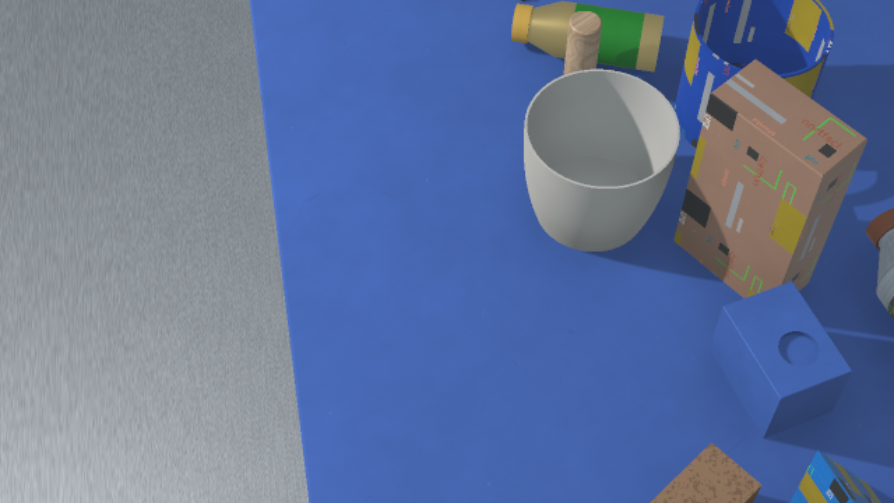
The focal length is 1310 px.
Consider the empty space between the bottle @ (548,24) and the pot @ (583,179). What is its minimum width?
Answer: 8 cm.
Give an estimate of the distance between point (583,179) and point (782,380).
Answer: 23 cm.
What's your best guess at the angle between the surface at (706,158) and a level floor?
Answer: 90°.
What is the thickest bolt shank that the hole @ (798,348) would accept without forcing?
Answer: 3 cm.
